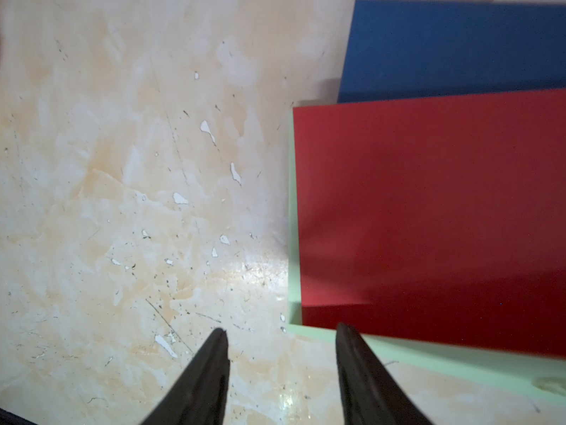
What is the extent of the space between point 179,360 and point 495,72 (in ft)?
0.74

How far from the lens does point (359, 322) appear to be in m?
0.11

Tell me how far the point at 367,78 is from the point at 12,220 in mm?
294

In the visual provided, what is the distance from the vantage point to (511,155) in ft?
0.26

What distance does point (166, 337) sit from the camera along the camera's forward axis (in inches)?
6.84

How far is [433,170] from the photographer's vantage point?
0.09m

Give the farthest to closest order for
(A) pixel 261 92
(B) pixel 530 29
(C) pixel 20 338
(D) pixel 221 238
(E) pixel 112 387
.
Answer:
1. (C) pixel 20 338
2. (E) pixel 112 387
3. (D) pixel 221 238
4. (A) pixel 261 92
5. (B) pixel 530 29

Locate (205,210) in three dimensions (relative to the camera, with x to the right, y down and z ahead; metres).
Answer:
(-0.045, -0.001, 0.139)

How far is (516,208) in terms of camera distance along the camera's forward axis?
0.266ft

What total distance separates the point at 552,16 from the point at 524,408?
143 millimetres

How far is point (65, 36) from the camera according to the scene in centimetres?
14.3

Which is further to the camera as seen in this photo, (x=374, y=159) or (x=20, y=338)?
(x=20, y=338)

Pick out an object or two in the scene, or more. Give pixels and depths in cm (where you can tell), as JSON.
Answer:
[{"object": "pale green envelope", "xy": [503, 368]}, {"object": "red envelope", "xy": [466, 206], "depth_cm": 8.5}, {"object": "navy envelope", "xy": [484, 47], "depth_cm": 7.8}]

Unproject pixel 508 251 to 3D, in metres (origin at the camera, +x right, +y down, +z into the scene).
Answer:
(0.080, 0.013, 0.085)

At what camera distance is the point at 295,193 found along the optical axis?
117mm

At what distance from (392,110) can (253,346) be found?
14.1cm

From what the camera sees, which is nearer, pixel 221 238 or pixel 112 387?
pixel 221 238

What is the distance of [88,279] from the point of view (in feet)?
0.62
